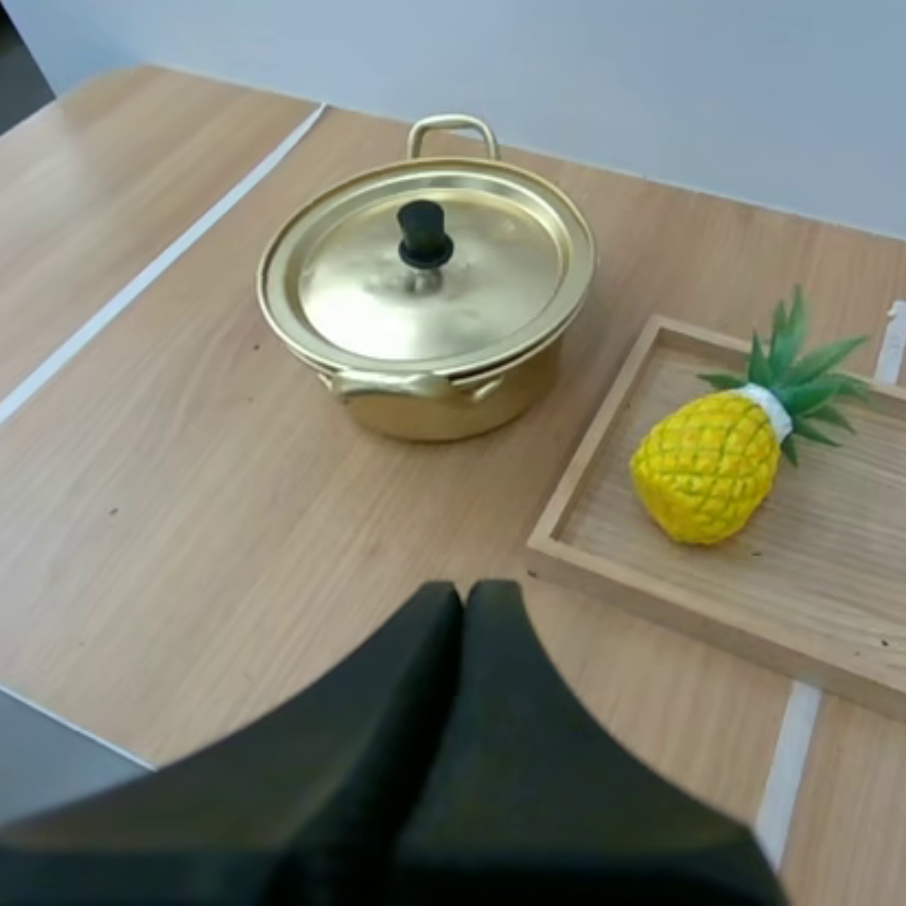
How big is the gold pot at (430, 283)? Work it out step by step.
True size ≈ 16.6 cm
Edge pixels: (343, 182), (542, 395)
Apparent size = √((542 - 343)² + (395 - 182)²) = 291 px
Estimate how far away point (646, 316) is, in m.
0.505
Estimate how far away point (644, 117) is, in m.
0.561
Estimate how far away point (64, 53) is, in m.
0.758
